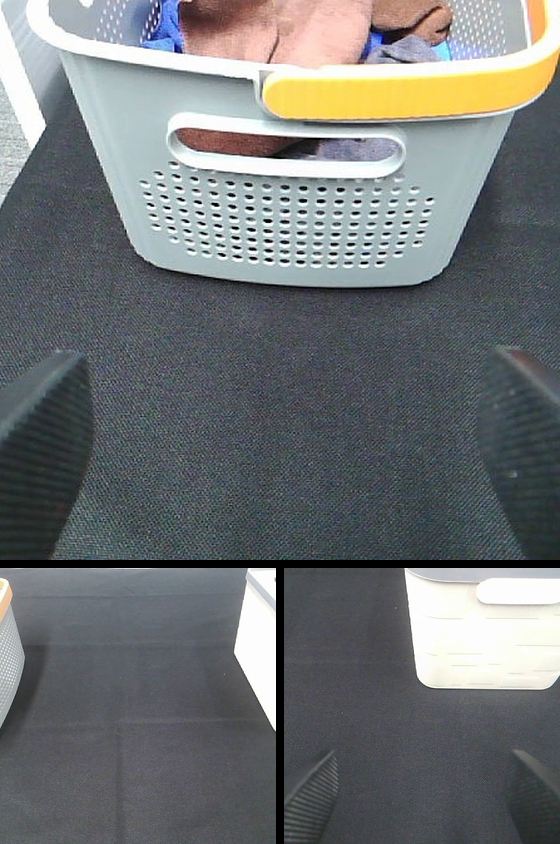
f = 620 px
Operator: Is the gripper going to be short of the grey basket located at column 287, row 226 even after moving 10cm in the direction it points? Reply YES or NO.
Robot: YES
